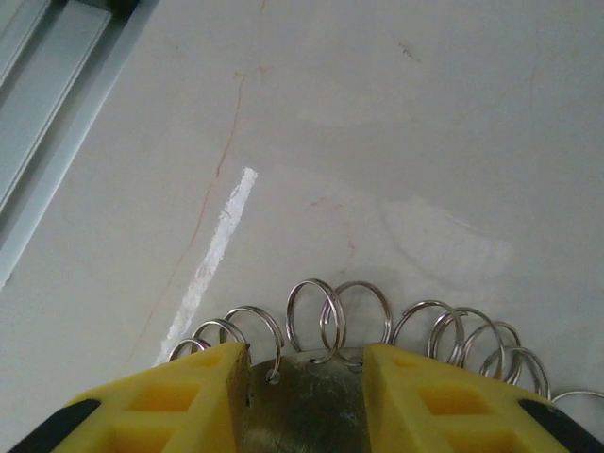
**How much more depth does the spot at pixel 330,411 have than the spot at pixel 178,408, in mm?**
24 mm

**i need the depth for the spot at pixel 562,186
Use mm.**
108 mm

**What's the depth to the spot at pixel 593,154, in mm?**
108 mm

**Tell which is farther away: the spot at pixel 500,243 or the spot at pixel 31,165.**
the spot at pixel 31,165

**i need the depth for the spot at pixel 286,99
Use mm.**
126 mm

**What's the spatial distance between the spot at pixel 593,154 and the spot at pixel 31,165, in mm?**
188 mm

